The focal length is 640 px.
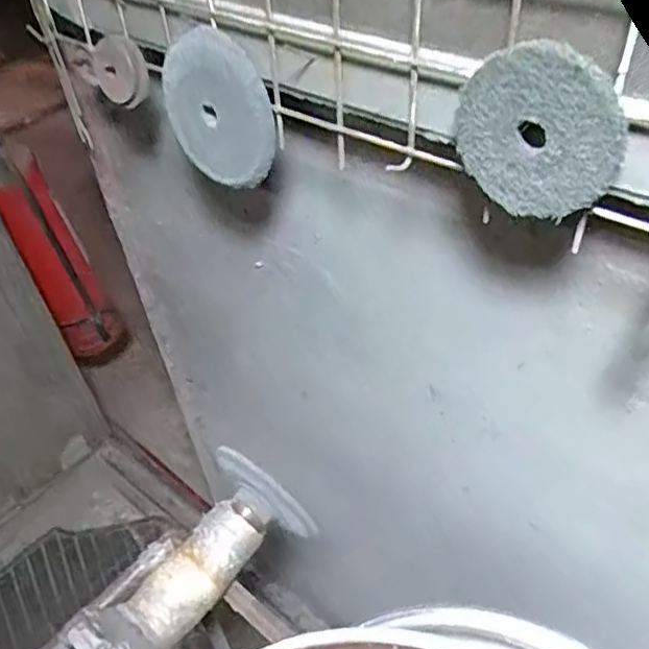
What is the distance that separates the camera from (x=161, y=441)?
1.981 meters

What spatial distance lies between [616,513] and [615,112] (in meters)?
0.383

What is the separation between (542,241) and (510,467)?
0.267m

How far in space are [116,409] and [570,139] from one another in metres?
1.793

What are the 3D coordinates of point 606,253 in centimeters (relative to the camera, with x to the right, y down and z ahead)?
(17.8, -4.5, 40.7)

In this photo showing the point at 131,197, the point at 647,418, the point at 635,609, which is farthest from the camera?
the point at 131,197

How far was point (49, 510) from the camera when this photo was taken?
4.649 ft

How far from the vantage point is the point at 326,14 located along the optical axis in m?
0.386

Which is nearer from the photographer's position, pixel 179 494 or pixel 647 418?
pixel 647 418

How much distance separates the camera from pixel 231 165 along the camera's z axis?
1.601 feet

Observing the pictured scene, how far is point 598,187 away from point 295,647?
323 mm

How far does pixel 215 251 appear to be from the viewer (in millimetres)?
723

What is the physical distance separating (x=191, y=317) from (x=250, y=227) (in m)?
0.246

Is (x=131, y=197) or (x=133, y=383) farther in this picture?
(x=133, y=383)

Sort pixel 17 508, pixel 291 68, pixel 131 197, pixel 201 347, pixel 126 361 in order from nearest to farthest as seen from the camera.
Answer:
pixel 291 68
pixel 131 197
pixel 201 347
pixel 17 508
pixel 126 361

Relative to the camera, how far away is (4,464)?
1.430 meters

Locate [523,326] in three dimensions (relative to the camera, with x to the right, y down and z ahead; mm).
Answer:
(155, 1, 502)

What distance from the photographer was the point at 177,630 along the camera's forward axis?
23.48 inches

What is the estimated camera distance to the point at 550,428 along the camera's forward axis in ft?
1.813

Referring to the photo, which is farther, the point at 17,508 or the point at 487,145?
the point at 17,508

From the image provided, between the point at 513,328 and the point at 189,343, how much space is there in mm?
516

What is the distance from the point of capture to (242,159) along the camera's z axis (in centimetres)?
48.0

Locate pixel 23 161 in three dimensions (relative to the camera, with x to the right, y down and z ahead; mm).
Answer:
(-600, -325, 1286)
